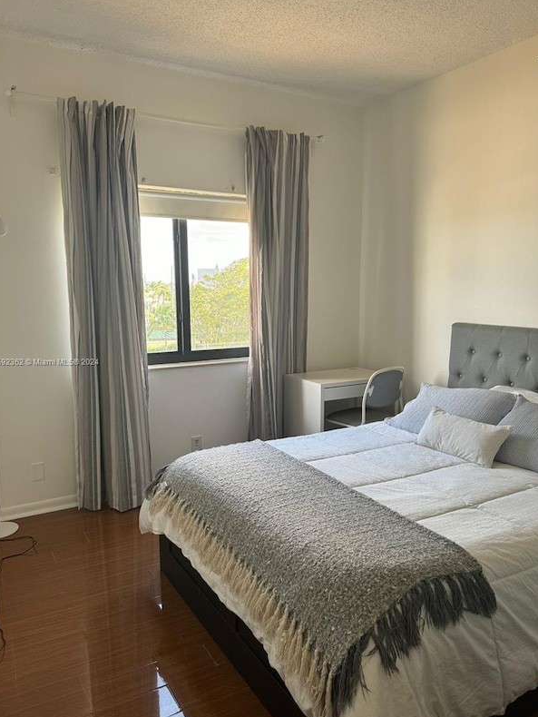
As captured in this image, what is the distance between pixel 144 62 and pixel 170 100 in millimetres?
251

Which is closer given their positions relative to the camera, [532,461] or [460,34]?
[532,461]

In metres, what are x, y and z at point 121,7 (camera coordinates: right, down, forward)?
(-0.72, -1.70, 2.69)

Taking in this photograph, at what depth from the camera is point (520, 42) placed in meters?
3.05

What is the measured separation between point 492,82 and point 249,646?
128 inches

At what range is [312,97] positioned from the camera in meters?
3.99

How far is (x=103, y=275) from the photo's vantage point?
3275 mm

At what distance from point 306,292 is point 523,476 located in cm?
213

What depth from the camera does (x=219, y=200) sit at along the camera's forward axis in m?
3.76

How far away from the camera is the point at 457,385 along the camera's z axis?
3.45 meters

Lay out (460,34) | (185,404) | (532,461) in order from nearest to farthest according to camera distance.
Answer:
(532,461), (460,34), (185,404)

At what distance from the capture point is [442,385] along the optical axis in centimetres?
371

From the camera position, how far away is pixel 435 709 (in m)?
1.45

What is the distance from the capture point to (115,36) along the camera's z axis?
304cm

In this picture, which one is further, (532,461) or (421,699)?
(532,461)

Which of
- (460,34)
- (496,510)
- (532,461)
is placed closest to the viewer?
(496,510)

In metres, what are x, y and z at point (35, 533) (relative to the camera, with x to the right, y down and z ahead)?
(-1.33, 1.00, 3.14)

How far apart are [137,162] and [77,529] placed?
7.34ft

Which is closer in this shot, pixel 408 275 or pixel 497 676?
pixel 497 676

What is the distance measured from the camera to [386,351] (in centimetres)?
418

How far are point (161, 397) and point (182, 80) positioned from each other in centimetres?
205

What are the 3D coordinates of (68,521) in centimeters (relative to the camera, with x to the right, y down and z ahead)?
(-120, 97, 329)

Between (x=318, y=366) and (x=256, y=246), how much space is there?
3.53ft
